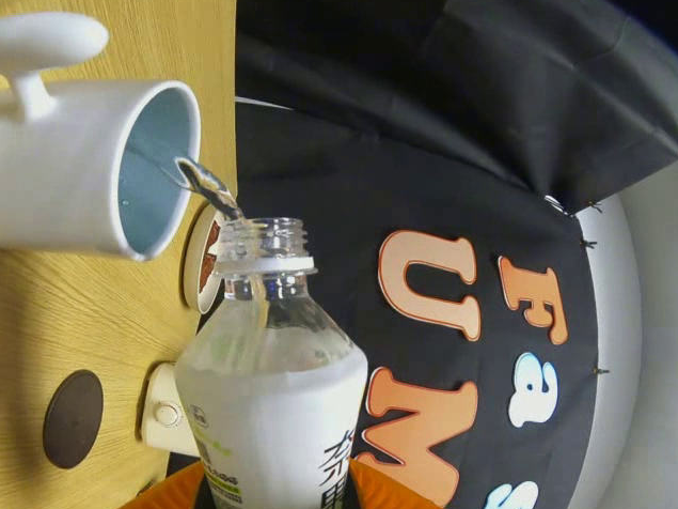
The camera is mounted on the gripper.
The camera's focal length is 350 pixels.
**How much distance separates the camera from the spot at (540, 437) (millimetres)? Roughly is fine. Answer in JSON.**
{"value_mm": 808}

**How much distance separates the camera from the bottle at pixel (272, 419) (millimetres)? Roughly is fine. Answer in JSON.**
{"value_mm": 73}

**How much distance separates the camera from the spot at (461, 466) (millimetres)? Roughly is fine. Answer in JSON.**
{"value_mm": 673}

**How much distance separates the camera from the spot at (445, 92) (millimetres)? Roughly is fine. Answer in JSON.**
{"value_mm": 939}

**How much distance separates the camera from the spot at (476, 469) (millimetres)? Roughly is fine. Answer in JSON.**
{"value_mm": 683}

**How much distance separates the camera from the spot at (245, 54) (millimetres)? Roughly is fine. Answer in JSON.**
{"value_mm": 829}

